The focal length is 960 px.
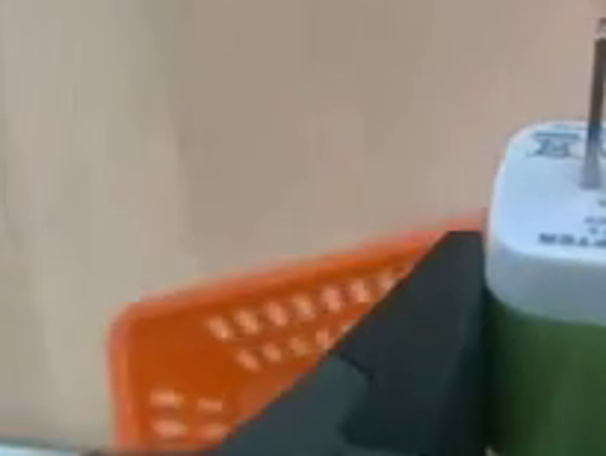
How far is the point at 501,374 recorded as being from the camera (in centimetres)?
9.3

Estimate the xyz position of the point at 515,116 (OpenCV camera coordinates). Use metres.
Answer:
(0.066, -0.034, 0.294)

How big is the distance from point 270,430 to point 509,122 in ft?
0.796

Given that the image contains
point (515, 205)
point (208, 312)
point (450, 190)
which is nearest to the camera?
point (515, 205)

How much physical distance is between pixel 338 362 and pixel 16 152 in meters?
0.267

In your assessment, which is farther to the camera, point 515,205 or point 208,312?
point 208,312

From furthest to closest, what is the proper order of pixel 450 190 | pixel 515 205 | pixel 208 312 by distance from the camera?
pixel 450 190 → pixel 208 312 → pixel 515 205

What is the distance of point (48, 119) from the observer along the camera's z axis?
324 millimetres

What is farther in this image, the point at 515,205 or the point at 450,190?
the point at 450,190

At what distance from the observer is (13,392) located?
0.988 feet

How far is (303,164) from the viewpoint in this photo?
0.304 meters

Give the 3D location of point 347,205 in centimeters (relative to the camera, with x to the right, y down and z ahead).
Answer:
(1.4, -0.7, 29.7)

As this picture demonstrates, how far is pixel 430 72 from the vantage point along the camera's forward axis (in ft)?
0.996

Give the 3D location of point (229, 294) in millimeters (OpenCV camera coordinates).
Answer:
(-16, 15, 241)

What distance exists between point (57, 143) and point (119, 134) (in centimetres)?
1.9

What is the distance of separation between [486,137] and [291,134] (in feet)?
0.198

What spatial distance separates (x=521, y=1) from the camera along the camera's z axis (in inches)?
11.97

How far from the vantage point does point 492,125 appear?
0.295m

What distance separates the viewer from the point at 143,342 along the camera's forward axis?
24.2cm

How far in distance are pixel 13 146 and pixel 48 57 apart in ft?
0.100

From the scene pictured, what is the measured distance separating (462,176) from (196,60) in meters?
0.094

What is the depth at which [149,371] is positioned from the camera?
242 mm
